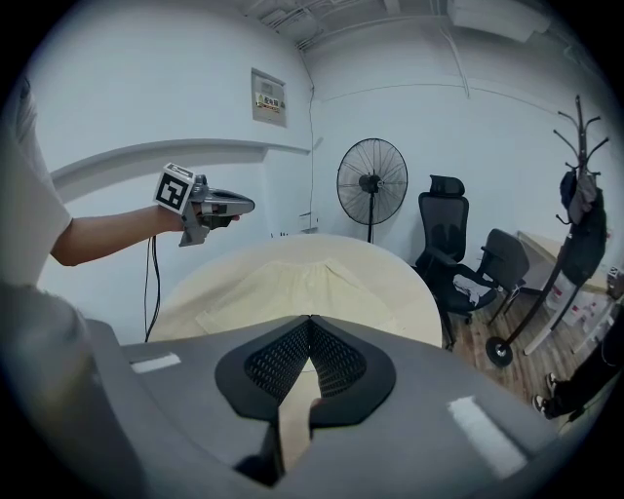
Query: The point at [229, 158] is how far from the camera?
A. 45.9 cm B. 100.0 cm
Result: B
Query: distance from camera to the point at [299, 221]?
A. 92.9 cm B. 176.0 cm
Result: B
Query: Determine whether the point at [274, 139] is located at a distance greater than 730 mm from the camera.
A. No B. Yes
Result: B
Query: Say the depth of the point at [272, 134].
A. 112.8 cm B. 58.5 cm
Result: A
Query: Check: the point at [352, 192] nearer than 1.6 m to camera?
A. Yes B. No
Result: A
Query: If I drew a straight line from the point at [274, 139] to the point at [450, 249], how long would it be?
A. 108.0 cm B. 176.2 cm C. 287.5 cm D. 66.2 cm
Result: B
